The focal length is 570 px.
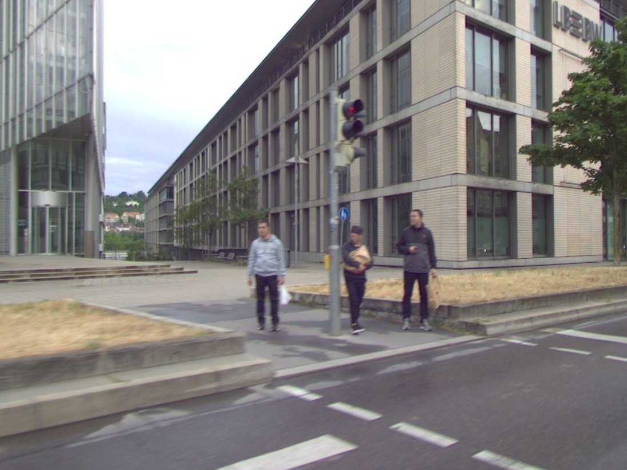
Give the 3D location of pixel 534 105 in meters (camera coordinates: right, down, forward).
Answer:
(11.09, -6.24, 28.58)

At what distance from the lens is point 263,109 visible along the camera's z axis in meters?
54.8

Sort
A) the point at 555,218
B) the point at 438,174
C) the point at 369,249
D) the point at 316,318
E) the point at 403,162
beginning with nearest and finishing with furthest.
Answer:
the point at 369,249 → the point at 316,318 → the point at 438,174 → the point at 555,218 → the point at 403,162

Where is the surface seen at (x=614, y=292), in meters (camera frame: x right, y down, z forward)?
(6.49, 1.18, 12.38)

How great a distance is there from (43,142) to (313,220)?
1840cm

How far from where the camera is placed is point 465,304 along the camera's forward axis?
883 centimetres

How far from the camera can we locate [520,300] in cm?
992

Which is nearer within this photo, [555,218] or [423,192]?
[423,192]

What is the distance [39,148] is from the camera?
34.2m

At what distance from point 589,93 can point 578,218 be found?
1204 centimetres

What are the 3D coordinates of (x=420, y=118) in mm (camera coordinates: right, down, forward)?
(5148, -5348, 27223)

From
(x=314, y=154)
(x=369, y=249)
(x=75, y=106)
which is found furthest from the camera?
(x=314, y=154)

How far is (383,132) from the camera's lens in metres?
30.9

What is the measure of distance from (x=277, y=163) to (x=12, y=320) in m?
43.3

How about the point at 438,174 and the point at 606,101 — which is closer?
the point at 606,101

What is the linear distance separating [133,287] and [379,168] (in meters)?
18.4

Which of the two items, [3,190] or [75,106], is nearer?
[75,106]

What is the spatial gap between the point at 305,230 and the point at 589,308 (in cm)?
3350

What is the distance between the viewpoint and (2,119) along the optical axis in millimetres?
32160

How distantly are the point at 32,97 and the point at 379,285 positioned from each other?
22503mm

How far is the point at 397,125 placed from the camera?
30.2m

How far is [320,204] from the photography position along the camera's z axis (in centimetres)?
3986

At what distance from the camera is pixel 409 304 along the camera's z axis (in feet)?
29.2
